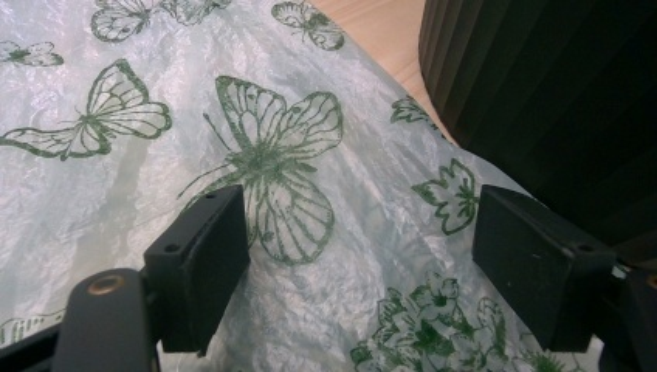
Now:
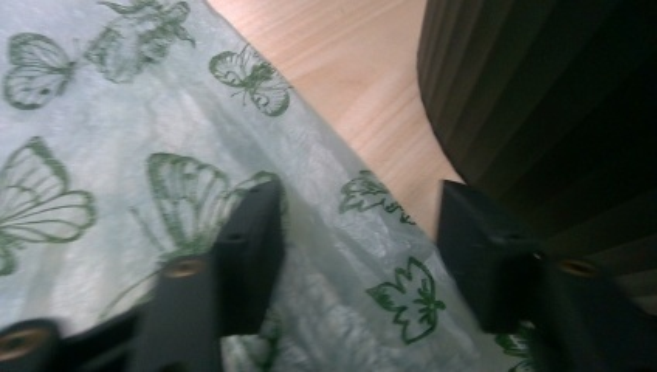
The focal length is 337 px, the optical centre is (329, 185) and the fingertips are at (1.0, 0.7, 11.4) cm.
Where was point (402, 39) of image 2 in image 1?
[405, 24]
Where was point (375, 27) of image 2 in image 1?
[380, 13]
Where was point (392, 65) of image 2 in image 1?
[396, 45]
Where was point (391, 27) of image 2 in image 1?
[395, 14]
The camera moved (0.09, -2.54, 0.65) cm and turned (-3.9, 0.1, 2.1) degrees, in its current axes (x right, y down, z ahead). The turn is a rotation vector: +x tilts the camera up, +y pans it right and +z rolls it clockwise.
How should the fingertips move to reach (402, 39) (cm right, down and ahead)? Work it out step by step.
Same point in image 1: (405, 24)
Lens distortion: small
With the camera's turn undone = (405, 24) rotated by (3.9, -0.1, -2.1) degrees = (401, -8)
Shift in y = -8 − 39 = -47 px
Pixels from centre = -8 − 185 = -193 px
Depth = (focal length × move down − pixels from centre × move ahead) / shift = (337 × (-2.54) − (-193) × 0.65) / (-47) = (-855.98 − (-125.45)) / (-47) = -730.53 / (-47) = 15.5 cm
Right of the camera = (x − centre x) × depth / focal length = (402 − 329) × 15.5 / 337 = 3.4 cm
Down from the camera = (y − centre y) × depth / focal length = (39 − 185) × 15.5 / 337 = -6.7 cm
From the fingertips = (right, down, depth) − fingertips = (3.4, -6.7, 15.5) − (1.0, 0.7, 11.4) = (2.4, -7.4, 4.1) cm
Would the fingertips close on that exact spot? no
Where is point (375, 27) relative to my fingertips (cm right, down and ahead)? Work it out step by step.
Same point in image 1: (380, 13)
Lens distortion: small
With the camera's turn undone = (380, 13) rotated by (3.9, -0.1, -2.1) degrees = (374, -19)
Shift in y = -19 − 27 = -46 px
Pixels from centre = -19 − 185 = -204 px
Depth = (focal length × move down − pixels from centre × move ahead) / shift = (337 × (-2.54) − (-204) × 0.65) / (-46) = (-855.98 − (-132.6)) / (-46) = -723.38 / (-46) = 15.7 cm
Right of the camera = (x − centre x) × depth / focal length = (375 − 329) × 15.7 / 337 = 2.1 cm
Down from the camera = (y − centre y) × depth / focal length = (27 − 185) × 15.7 / 337 = -7.4 cm
From the fingertips = (right, down, depth) − fingertips = (2.1, -7.4, 15.7) − (1.0, 0.7, 11.4) = (1.1, -8.1, 4.3) cm
Would the fingertips close on that exact spot? no
